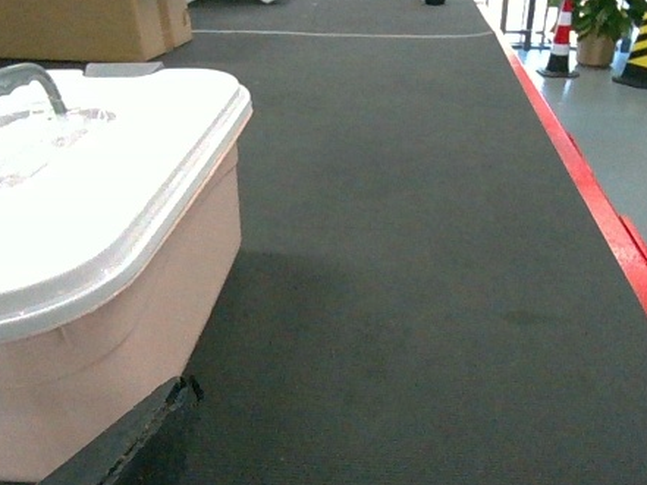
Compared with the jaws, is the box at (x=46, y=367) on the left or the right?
Left
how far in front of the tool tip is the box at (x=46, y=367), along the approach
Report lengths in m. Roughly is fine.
~0.13 meters
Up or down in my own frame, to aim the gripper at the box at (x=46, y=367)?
Down
